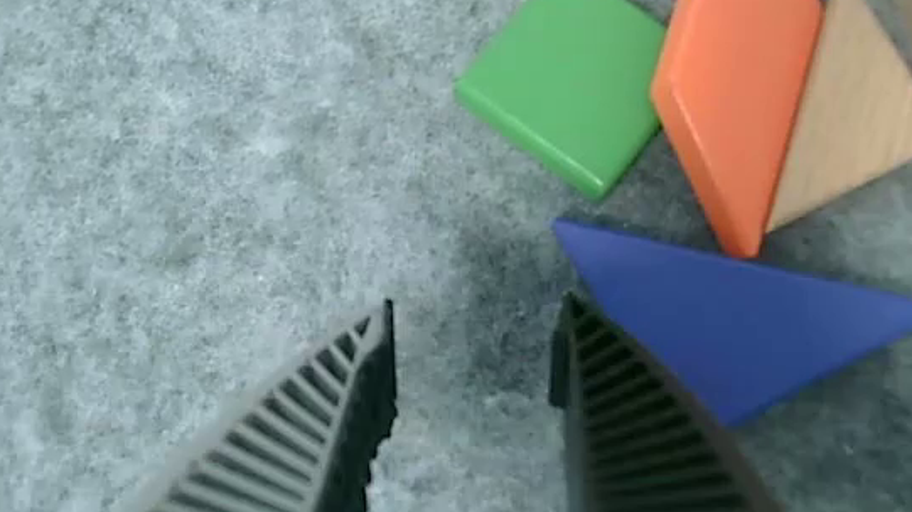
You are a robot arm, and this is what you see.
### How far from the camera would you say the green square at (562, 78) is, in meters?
Around 0.133m.

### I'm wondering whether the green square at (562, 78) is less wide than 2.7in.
Yes.

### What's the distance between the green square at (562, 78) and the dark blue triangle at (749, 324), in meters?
Around 0.051m.

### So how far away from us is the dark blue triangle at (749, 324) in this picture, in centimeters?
Around 12.1cm.

